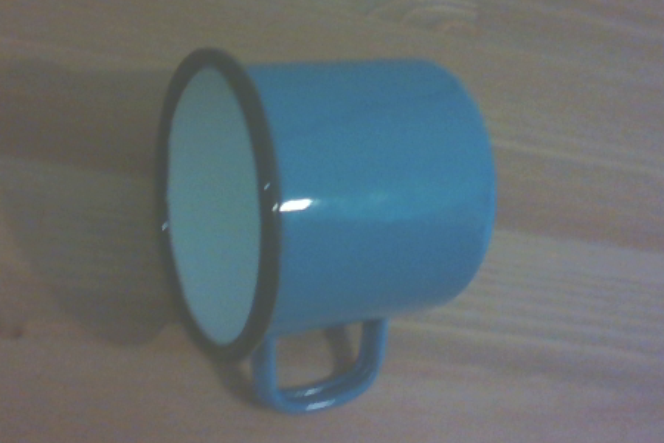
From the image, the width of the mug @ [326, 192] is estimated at 11 cm.
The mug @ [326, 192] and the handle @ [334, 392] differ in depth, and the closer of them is the mug.
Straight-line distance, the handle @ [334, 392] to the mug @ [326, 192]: 9 cm.
